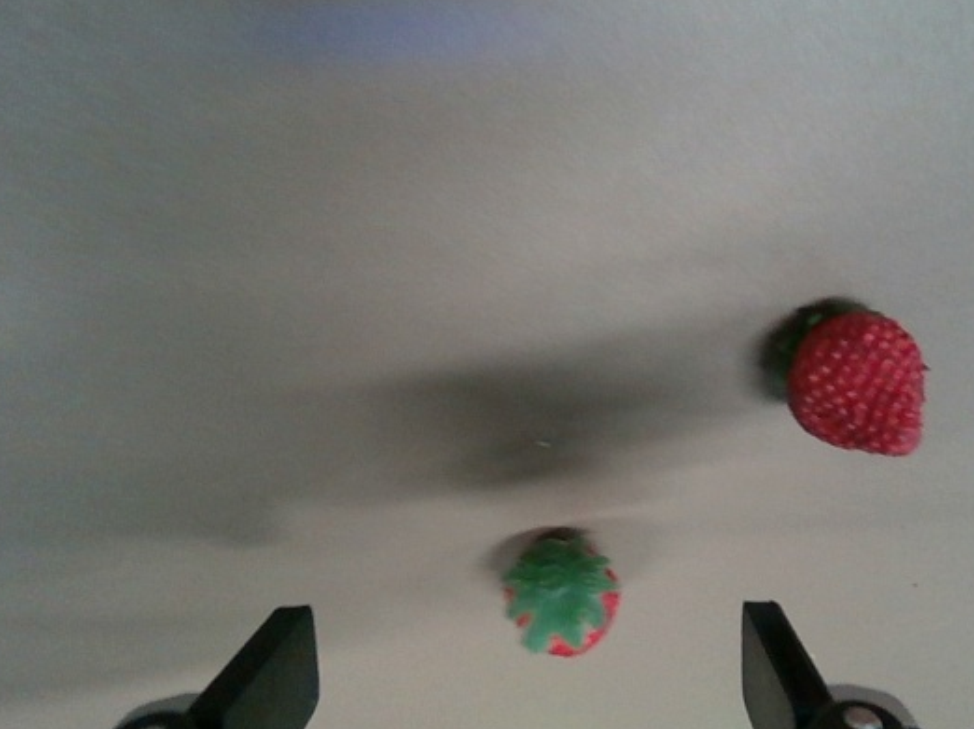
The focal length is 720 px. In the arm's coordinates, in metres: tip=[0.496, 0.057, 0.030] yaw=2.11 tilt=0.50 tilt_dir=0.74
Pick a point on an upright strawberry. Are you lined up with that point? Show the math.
Upright strawberry: pixel (558, 591)
Where the gripper would land: (520, 499)
Gap right in the image: about 0.008 m
Gap up in the image: about -0.016 m
Image right, in the arm's axes = (cos(yaw), sin(yaw)) = (cos(2.11), sin(2.11)) = (-0.513, 0.858)
Image up, in the arm's axes = (-sin(yaw), cos(yaw)) = (-0.858, -0.513)
Move = gap right * image right + gap up * image up = 0.008 * (-0.513, 0.858) + (-0.016) * (-0.858, -0.513) = (0.010, 0.015) m
Target = tip + move = (0.496, 0.057) + (0.010, 0.015) = (0.506, 0.072) m
Distance to move = sqrt(0.010^2 + 0.015^2) = 0.018 m
Lined up (within 0.02 m)? 0.018 < 0.02, so yes
